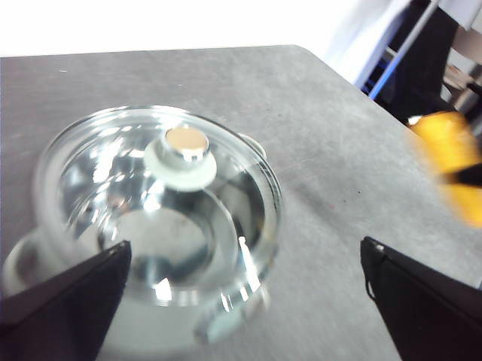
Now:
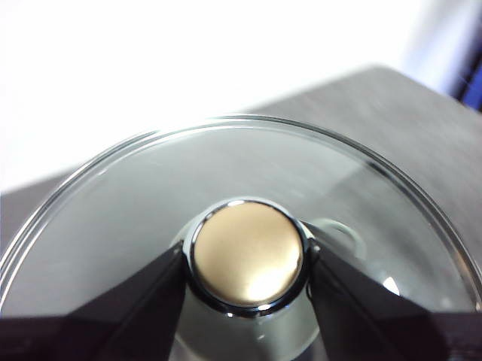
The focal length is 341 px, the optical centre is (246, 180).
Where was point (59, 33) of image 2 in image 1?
out of view
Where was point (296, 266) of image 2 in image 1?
moved
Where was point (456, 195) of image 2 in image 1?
[346, 156]
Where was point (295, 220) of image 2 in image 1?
moved
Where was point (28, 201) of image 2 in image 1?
out of view
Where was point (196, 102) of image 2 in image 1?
[119, 23]
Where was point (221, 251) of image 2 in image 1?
moved
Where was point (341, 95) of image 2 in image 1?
[264, 60]
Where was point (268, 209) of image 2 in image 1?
moved
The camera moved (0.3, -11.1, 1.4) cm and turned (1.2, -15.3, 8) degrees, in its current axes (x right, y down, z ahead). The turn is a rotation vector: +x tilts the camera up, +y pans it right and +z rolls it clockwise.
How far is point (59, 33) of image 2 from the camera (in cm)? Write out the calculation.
Same point in image 1: out of view, so can't triangulate
Depth ≈ 50.2 cm
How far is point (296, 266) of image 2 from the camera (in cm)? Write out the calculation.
Same point in image 1: it moved, so can't triangulate
Depth ≈ 10.7 cm
